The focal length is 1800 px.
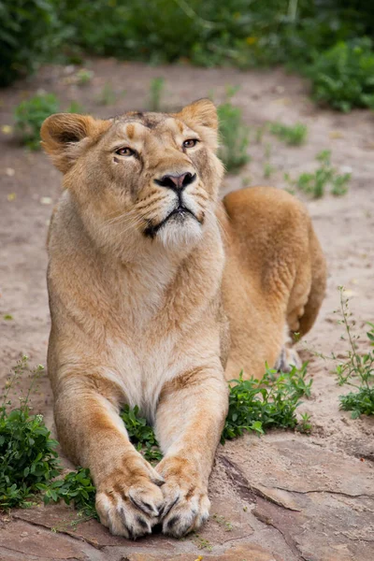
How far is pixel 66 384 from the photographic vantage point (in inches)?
303

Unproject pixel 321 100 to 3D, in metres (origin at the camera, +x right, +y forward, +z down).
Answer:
(1.42, 19.06, -1.91)

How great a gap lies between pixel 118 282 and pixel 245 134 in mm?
9036

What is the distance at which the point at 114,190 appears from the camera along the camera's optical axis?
760 centimetres

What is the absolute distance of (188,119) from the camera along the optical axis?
8.63 meters

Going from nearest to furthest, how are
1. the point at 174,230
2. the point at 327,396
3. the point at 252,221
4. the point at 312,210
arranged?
the point at 174,230
the point at 327,396
the point at 252,221
the point at 312,210

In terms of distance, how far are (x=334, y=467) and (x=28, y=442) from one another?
1.31m

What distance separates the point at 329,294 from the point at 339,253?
1076mm

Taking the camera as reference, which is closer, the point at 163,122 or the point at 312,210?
the point at 163,122

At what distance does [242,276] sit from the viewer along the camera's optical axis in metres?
10.2

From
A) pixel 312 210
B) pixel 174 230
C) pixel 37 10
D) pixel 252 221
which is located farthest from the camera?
pixel 37 10

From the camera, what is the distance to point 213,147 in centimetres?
868

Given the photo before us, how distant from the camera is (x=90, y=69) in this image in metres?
21.3

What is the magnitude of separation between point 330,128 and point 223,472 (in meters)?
11.1

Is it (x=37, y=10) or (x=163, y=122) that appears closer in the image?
(x=163, y=122)

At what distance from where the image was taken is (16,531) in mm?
6203

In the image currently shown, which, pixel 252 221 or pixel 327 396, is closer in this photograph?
pixel 327 396

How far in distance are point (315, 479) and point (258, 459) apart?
37 cm

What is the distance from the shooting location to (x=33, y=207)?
15242 mm

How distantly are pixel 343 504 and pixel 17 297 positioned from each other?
5.43 meters

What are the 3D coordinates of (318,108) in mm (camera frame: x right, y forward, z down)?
(1376, 18859, -1797)

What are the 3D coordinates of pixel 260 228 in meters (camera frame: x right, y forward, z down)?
(0.43, 10.58, -0.30)

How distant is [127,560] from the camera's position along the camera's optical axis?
594 centimetres
